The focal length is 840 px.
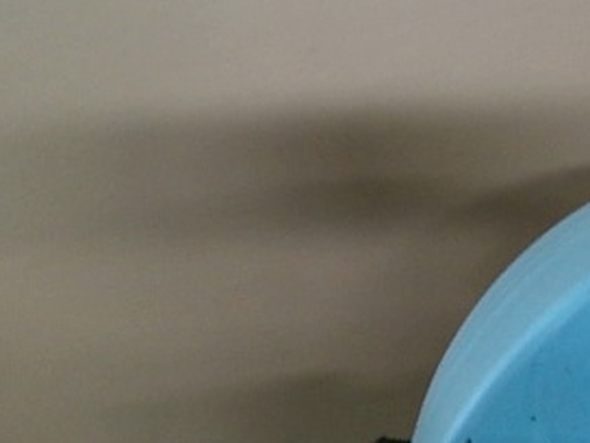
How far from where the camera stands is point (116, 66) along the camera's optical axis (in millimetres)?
203

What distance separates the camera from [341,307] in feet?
0.679

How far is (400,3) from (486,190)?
4.8 cm

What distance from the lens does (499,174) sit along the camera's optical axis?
0.194 metres

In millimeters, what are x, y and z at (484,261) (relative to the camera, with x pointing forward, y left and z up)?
(199, -45, -10)

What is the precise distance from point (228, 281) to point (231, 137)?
0.035 meters

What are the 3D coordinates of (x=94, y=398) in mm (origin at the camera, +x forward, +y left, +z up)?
(223, 48, -43)

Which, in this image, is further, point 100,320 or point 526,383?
point 100,320

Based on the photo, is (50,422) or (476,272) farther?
(50,422)

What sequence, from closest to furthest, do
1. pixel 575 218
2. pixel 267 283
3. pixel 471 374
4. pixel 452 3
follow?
pixel 471 374, pixel 575 218, pixel 452 3, pixel 267 283

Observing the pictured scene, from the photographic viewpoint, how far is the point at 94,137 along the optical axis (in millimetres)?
208

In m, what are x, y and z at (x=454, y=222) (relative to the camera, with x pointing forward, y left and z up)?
(0.198, -0.038, 0.000)

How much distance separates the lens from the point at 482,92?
7.50 inches

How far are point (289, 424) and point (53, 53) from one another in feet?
0.344

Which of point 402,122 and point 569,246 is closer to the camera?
point 569,246

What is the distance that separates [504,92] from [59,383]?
5.12 inches

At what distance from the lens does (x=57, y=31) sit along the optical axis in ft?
0.666

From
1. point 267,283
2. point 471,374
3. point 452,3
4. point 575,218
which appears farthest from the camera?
point 267,283

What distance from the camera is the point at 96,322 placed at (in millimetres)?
218

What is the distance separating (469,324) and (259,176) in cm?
7.8

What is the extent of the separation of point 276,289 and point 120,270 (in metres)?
0.038

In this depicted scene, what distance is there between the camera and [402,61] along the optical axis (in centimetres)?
19.1

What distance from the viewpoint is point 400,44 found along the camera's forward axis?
19.1 centimetres
